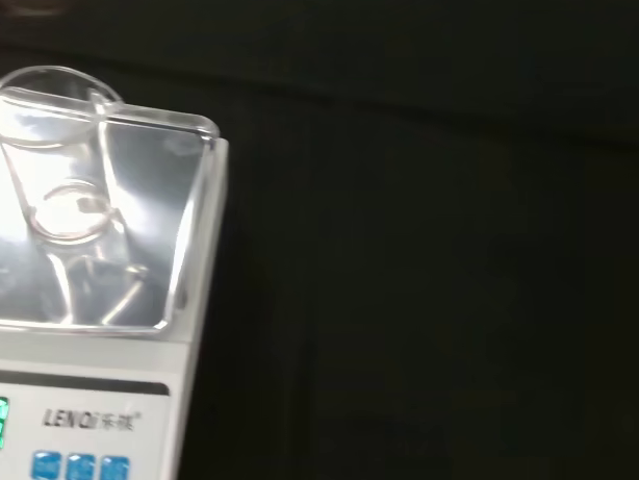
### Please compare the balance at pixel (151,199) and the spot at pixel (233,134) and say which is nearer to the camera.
the balance at pixel (151,199)

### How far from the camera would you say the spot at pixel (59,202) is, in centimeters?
35.8 centimeters

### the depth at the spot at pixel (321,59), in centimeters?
52.7 centimeters

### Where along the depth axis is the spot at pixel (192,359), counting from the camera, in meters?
0.339 meters

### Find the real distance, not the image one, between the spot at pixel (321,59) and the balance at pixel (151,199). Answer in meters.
0.228 meters

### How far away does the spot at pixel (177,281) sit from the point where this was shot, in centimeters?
33.4 centimeters

